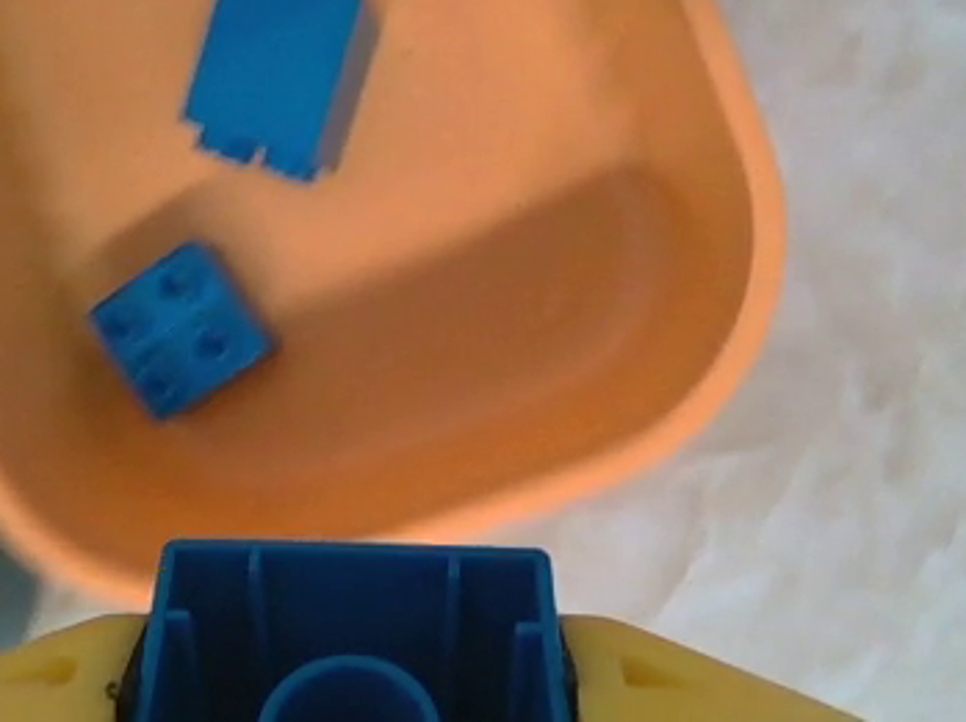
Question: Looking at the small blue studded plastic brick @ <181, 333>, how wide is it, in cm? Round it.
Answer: 3

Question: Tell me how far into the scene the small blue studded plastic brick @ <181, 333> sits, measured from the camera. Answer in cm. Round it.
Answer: 25

